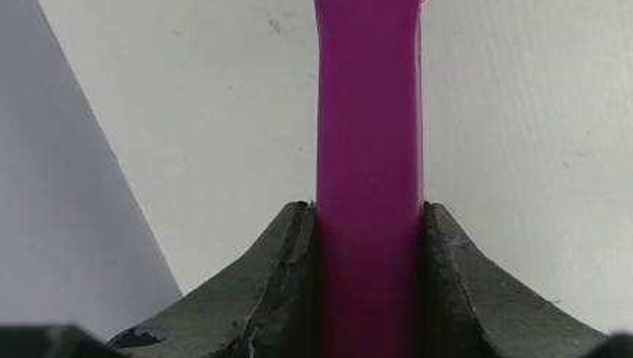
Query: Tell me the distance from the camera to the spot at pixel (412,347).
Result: Looks like 4.8 inches.
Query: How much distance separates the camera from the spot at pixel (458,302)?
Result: Approximately 3.4 inches.
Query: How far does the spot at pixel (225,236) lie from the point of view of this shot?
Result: About 19.4 inches.
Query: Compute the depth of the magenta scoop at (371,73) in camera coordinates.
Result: Roughly 5.1 inches.
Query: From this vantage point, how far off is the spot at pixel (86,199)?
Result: 20.5 inches.
